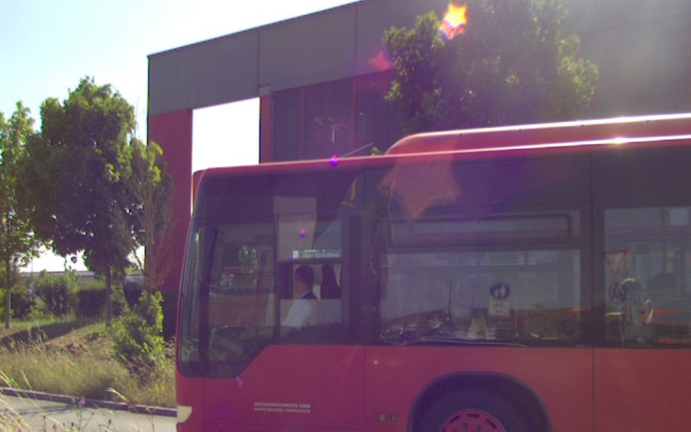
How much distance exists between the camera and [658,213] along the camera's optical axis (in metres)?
7.81

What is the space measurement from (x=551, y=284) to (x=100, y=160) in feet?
59.4

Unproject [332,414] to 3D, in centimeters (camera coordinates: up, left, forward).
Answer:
(-157, 11, 611)

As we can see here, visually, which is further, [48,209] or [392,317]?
[48,209]

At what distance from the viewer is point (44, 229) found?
2290 cm

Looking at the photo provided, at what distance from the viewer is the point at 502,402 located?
604 cm

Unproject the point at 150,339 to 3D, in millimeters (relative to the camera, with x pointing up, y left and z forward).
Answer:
(-2190, 3585, 13610)

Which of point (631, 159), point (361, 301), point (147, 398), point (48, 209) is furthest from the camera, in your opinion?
point (48, 209)

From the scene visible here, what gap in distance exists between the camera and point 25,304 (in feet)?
102

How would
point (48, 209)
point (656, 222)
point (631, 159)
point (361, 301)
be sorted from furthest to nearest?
point (48, 209)
point (656, 222)
point (361, 301)
point (631, 159)

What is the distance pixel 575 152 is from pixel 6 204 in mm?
23473

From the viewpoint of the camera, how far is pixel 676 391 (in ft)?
18.7

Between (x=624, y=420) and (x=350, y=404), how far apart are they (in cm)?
202

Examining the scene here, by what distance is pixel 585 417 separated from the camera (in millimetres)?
5798

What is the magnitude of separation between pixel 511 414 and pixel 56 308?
29.7 meters

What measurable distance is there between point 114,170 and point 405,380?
716 inches

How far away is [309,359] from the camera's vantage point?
243 inches

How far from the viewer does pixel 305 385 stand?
6180 millimetres

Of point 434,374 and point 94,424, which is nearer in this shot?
point 434,374

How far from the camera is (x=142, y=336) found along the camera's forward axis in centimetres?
1352

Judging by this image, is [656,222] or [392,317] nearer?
[392,317]

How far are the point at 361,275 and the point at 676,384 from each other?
2.55m

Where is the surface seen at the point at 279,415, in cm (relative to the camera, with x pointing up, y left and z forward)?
(-160, 54, 615)
